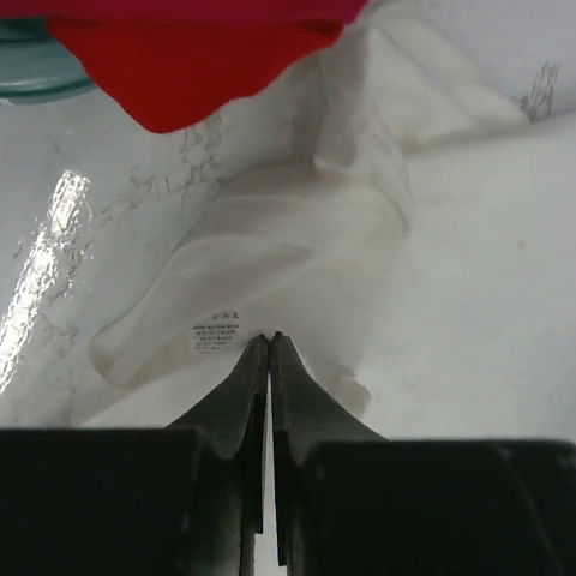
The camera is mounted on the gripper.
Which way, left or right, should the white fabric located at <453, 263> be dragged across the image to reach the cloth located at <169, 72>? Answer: Left.
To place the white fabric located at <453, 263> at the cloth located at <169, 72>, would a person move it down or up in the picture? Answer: Up.
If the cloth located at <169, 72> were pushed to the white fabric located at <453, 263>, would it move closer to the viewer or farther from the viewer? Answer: Farther.
